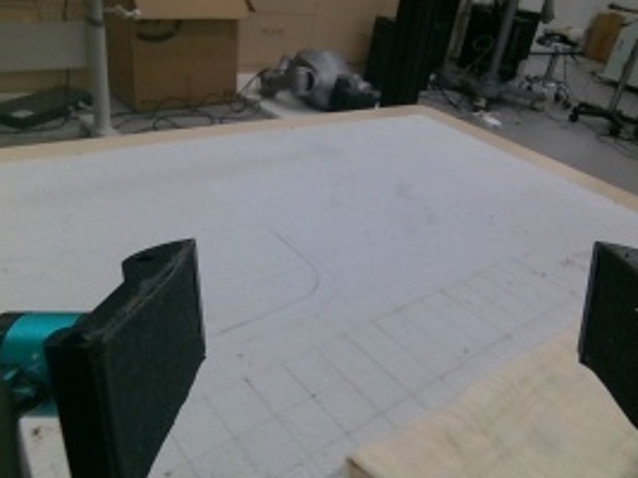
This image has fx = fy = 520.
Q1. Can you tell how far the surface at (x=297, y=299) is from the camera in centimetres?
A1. 28.4 cm

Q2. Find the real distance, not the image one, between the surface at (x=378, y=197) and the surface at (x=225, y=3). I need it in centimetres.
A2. 216.4 cm

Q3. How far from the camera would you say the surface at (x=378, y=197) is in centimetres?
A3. 41.3 cm

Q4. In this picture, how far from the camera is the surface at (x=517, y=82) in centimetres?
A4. 363.4 cm

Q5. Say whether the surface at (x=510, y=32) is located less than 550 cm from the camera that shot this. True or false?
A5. True

